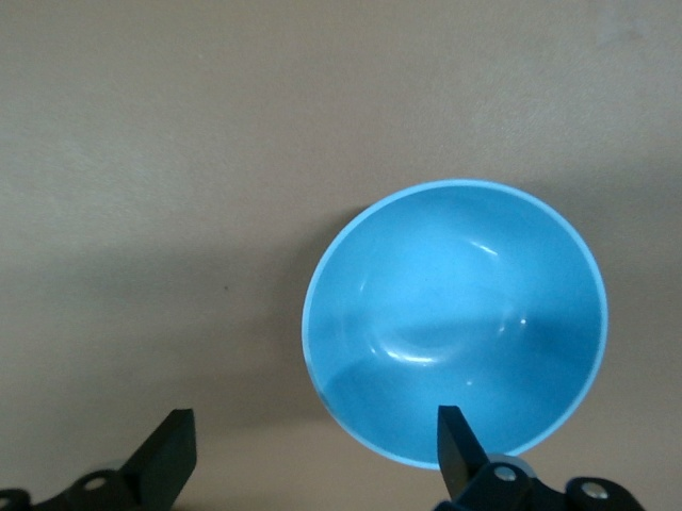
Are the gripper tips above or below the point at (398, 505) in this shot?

above

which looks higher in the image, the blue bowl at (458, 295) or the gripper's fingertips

the blue bowl at (458, 295)

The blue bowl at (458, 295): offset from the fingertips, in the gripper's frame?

0.073 metres to the right, 0.037 metres up, 0.066 metres forward

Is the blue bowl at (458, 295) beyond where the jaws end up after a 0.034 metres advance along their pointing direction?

yes

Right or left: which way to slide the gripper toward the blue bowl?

right

